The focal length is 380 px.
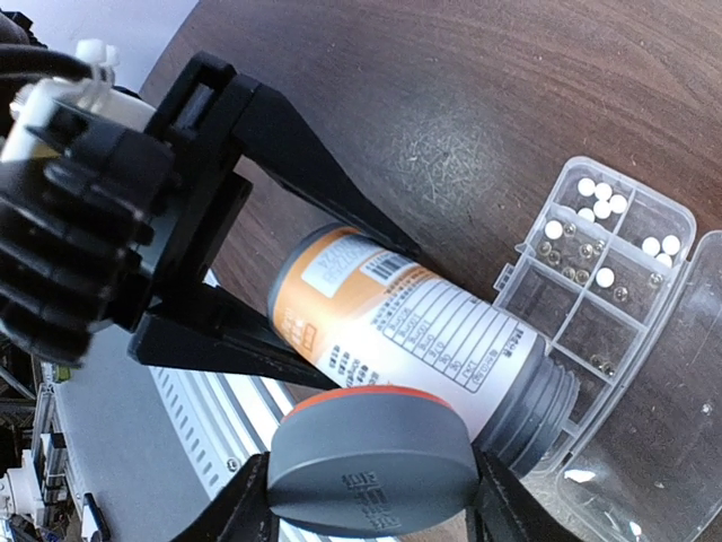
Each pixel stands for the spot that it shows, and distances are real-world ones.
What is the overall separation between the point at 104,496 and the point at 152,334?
1.534 ft

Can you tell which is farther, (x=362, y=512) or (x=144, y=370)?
(x=144, y=370)

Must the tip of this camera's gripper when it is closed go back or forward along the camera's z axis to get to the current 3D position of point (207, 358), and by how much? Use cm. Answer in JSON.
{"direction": "forward", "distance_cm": 2.6}

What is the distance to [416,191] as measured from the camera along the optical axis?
0.662 feet

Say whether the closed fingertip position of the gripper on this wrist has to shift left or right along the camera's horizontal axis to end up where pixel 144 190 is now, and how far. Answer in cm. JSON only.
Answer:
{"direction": "left", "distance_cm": 2.9}

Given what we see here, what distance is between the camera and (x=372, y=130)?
22.5 centimetres

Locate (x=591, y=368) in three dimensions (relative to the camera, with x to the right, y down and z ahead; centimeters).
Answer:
(9.6, 4.3, 14.0)

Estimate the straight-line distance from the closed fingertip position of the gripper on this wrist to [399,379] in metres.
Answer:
0.03

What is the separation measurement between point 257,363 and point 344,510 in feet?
0.20

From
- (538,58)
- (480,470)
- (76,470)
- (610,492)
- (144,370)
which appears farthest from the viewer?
(76,470)

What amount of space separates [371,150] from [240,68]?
0.20 metres

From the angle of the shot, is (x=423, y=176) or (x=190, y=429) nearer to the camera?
(x=423, y=176)

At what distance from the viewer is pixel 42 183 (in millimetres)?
33

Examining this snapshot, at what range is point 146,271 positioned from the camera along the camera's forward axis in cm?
10.6

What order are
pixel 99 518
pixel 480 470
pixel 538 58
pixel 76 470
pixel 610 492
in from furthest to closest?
pixel 76 470 → pixel 99 518 → pixel 538 58 → pixel 610 492 → pixel 480 470

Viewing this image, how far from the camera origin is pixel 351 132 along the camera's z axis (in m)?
0.23

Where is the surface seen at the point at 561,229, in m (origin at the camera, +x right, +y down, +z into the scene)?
(0.085, -0.017, 0.151)

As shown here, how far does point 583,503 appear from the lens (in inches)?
5.11

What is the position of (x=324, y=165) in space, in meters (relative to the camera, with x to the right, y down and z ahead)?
(-0.013, -0.032, 0.117)

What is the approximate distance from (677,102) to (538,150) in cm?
8.1

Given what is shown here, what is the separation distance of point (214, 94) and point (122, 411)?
1.257ft

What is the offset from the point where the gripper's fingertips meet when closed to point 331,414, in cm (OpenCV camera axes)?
(-0.9, -2.4, -1.7)

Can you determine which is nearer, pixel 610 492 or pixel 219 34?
pixel 610 492

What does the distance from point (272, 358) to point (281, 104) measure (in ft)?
0.27

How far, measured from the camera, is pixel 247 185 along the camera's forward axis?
6.18 inches

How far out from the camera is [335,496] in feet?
0.24

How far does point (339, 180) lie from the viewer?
12.0 cm
